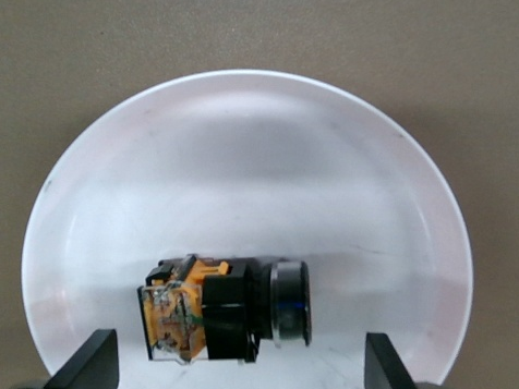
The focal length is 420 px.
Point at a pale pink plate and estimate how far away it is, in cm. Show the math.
Position in the image: (249, 133)
Edge pixels: (22, 259), (471, 259)
Size in the image = 471 - 22 = 449 px
True size ≈ 18.0 cm
Distance from the camera = focal length × true size / size in the image = 420 × 18.0 / 449 = 16.8 cm
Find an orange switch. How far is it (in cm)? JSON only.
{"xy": [227, 310], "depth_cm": 16.0}
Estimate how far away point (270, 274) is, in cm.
16.9
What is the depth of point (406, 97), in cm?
17.4
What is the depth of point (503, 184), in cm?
18.2
